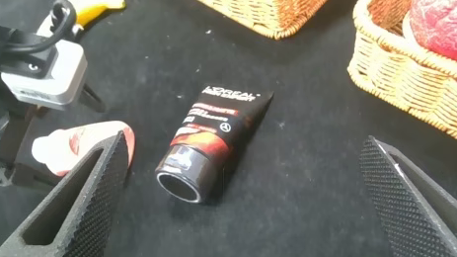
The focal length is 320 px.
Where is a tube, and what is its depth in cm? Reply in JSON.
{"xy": [225, 113], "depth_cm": 29.2}
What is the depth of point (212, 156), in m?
0.265
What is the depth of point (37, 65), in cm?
20.2
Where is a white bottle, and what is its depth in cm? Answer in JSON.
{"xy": [60, 148], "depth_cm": 32.8}
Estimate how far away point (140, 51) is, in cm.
39.4
